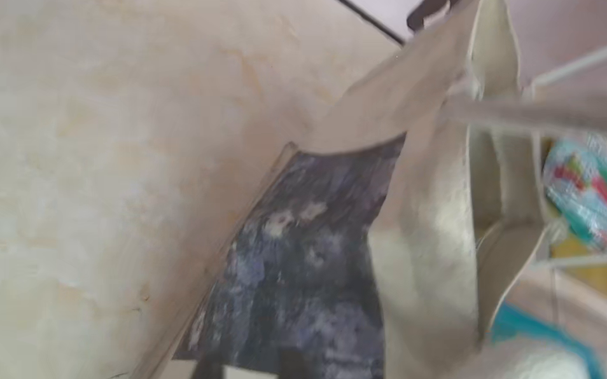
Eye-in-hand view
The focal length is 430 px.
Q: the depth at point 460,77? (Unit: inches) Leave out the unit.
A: 9.4
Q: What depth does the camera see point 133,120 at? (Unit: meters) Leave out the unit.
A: 0.410
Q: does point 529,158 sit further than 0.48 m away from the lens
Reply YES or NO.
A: NO
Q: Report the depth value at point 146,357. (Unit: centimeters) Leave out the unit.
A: 37.3
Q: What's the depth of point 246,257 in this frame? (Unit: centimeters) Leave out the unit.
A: 29.9
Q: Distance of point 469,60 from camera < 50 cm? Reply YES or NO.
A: YES
